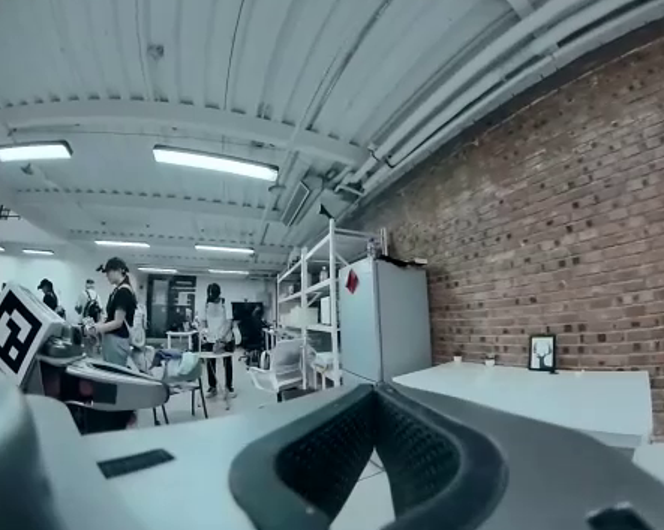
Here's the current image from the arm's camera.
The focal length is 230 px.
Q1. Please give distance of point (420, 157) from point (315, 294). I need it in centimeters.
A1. 199.2 cm

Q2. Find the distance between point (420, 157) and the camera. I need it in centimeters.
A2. 196.6 cm

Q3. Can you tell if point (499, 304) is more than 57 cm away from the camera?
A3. Yes

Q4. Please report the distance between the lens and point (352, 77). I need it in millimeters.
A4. 1536 mm

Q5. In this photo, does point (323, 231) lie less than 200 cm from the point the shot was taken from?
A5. No

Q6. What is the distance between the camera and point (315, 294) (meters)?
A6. 2.917 m

